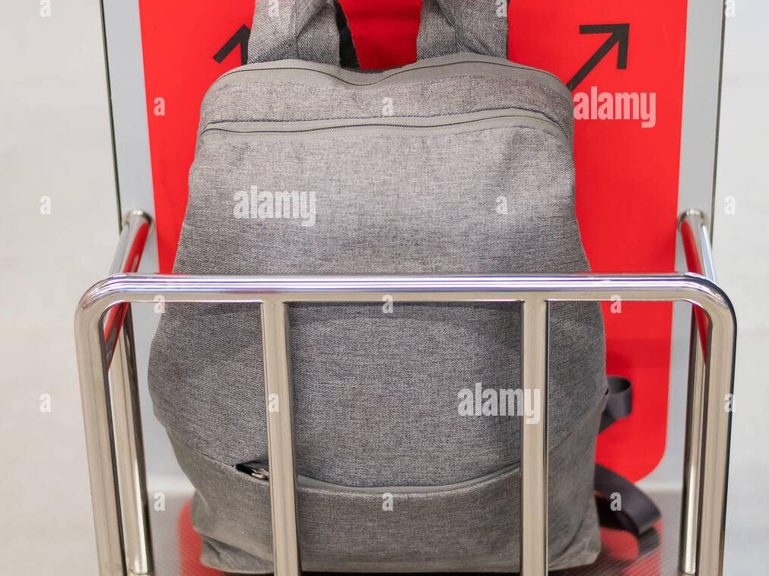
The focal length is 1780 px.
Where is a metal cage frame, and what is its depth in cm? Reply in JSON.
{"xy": [271, 299], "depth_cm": 110.2}
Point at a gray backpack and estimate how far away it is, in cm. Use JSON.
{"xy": [387, 359], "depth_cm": 117.3}
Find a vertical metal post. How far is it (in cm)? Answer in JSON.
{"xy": [535, 484], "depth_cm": 113.6}
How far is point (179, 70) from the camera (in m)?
1.35
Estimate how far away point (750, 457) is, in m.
1.68
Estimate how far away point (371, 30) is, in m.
1.32
